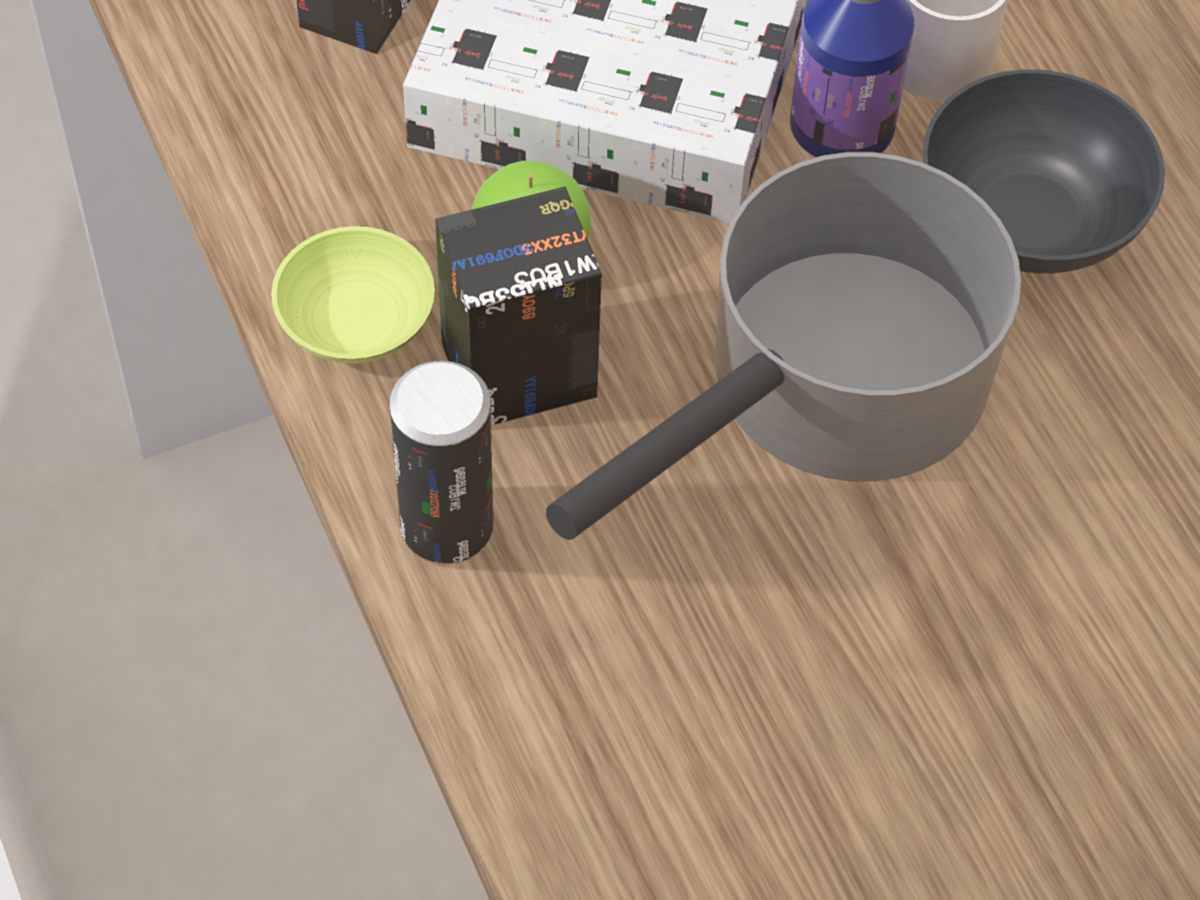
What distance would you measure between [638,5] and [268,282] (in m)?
0.288

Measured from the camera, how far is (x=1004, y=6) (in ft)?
5.245

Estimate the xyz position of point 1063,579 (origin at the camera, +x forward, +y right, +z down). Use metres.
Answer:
(1.462, 0.263, 0.073)

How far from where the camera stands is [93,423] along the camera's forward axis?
8.443ft

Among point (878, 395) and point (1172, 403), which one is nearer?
point (878, 395)

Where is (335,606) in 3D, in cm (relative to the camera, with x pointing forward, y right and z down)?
(246.8, -25.3, 15.0)

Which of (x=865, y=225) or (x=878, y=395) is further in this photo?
(x=865, y=225)

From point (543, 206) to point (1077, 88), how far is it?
373 mm

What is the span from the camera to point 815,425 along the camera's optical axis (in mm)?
1451

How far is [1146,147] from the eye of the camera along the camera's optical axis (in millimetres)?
1574

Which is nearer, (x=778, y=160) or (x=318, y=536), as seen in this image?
(x=778, y=160)

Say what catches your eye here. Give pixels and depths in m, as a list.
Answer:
- bowl (353,294): 1.552 m
- mug (952,45): 1.603 m

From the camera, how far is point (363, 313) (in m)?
1.545

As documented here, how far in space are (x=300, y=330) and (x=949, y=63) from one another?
0.441 metres

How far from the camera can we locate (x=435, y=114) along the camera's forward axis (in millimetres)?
1582

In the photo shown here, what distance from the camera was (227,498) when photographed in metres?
2.530

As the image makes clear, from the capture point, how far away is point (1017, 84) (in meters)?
1.599

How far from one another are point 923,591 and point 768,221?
0.239m
